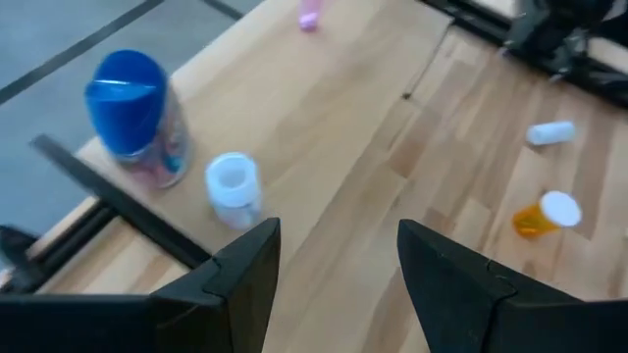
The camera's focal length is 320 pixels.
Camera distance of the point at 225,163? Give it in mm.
around 203mm
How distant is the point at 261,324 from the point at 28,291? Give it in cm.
around 38.5cm
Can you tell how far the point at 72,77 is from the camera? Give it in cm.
around 145.4cm
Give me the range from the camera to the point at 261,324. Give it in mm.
around 81mm
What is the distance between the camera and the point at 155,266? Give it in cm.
around 36.8cm
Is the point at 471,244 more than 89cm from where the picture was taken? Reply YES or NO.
NO
